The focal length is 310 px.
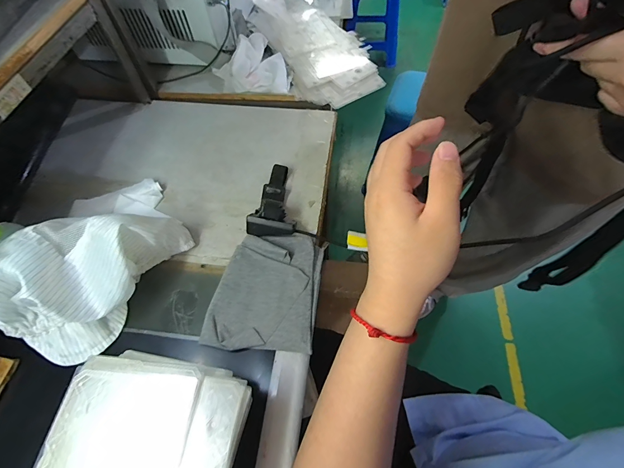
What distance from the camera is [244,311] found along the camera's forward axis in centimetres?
40.3

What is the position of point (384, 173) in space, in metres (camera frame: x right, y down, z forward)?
(0.053, -0.044, 0.226)

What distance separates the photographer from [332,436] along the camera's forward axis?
249 mm

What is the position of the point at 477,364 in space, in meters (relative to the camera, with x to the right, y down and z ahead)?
(0.633, 0.502, 1.194)

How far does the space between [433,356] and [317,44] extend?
1.152 meters

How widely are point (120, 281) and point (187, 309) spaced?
0.092 meters

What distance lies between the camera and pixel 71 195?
0.523 meters

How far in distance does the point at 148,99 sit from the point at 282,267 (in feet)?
1.553

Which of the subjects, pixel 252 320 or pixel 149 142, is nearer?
pixel 252 320

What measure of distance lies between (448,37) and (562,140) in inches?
8.95

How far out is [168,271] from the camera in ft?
1.456

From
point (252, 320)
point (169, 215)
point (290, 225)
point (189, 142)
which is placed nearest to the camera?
point (252, 320)

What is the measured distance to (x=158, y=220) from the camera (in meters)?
0.422

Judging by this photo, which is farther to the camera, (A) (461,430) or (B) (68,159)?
(B) (68,159)

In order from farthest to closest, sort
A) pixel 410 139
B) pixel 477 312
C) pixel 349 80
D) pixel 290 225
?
pixel 477 312 → pixel 349 80 → pixel 290 225 → pixel 410 139

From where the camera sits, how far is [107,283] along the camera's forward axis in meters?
0.362

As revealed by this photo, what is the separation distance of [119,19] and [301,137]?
1.238 feet

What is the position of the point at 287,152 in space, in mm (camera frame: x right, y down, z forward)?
(-42, -143, 543)

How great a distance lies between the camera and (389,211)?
0.217 m

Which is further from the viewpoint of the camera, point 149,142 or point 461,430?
point 149,142

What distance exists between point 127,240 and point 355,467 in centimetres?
34.5

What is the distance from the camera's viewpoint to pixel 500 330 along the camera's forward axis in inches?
47.45

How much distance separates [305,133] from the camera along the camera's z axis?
1.867ft
